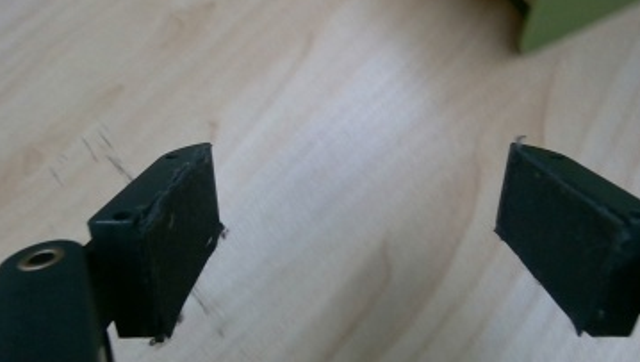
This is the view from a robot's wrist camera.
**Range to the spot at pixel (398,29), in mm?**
It's about 187 millimeters away.

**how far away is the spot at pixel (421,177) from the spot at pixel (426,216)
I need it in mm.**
Approximately 17 millimeters.

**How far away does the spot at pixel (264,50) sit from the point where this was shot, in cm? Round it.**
I'd estimate 20 centimeters.

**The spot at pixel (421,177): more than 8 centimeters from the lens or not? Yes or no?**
Yes.

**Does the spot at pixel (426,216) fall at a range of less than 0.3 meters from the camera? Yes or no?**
Yes.

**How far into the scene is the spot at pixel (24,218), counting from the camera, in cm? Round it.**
Estimated at 19 centimeters.

